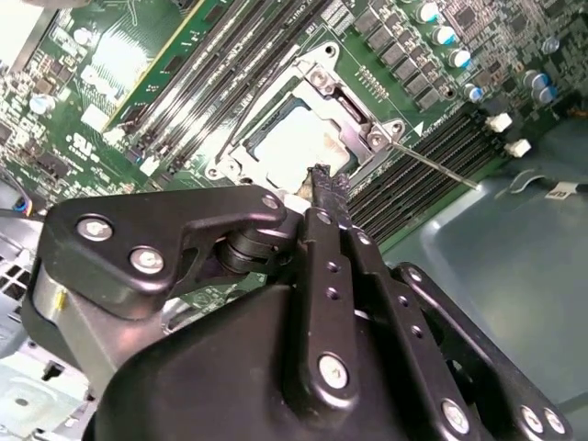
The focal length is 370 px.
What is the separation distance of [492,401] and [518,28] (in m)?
0.18

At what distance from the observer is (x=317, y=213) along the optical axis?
12.0 centimetres

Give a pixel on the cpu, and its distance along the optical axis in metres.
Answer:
[296, 144], 0.201 metres

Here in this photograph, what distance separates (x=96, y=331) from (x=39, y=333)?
0.03m

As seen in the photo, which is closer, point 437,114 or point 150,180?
point 437,114

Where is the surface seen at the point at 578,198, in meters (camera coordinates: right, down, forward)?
(0.134, -0.009, 0.169)

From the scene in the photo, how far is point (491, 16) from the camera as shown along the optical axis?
17.7 centimetres

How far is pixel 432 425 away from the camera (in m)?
0.06

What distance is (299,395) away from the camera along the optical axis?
59 millimetres

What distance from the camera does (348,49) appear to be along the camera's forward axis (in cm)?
18.4

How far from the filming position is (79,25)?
0.584ft

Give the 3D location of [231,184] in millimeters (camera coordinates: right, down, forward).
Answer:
(-37, -21, 221)

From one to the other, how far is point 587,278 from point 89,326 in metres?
0.17

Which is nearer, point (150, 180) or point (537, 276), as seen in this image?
point (537, 276)

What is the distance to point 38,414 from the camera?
20.3cm

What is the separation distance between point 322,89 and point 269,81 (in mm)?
28

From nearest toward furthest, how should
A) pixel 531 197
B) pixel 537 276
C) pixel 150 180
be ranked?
pixel 537 276 < pixel 531 197 < pixel 150 180

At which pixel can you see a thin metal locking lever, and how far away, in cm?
(437, 166), 21.2 cm

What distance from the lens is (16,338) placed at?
0.19 meters
